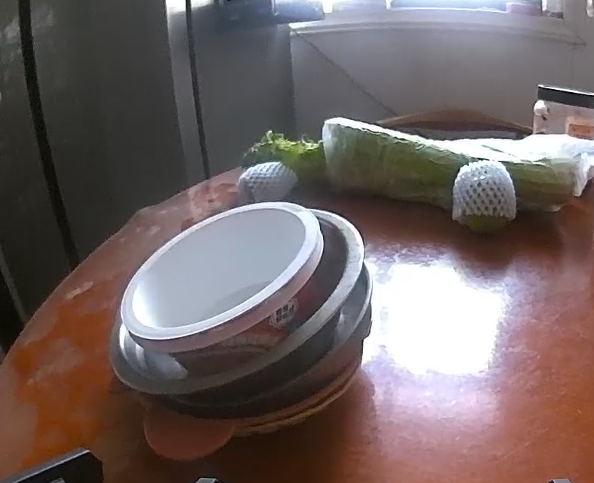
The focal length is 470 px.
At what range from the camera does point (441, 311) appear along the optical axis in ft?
1.034

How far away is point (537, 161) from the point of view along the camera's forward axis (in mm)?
431

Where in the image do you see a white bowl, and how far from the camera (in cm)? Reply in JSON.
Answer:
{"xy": [224, 270], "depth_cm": 28.4}

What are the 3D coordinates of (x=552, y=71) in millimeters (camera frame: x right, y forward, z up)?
(741, 1232, 578)

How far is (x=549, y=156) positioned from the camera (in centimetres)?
43.0

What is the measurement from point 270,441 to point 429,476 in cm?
8.4

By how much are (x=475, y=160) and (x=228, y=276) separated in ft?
0.955

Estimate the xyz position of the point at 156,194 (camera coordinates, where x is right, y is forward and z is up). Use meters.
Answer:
(-0.335, 1.082, 0.124)

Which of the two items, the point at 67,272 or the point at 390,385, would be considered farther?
the point at 67,272

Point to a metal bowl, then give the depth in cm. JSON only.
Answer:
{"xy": [349, 289], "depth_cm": 20.9}

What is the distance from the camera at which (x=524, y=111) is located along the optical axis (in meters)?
1.314

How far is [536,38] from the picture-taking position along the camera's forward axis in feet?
3.985

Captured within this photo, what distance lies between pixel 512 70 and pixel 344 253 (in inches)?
52.60

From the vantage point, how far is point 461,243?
1.362ft

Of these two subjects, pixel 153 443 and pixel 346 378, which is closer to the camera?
pixel 153 443

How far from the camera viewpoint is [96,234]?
121.7 cm

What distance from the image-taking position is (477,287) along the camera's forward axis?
341 millimetres

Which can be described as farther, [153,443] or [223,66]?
[223,66]

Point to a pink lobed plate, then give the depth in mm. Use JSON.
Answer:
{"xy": [186, 436], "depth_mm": 193}

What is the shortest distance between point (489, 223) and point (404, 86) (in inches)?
44.52
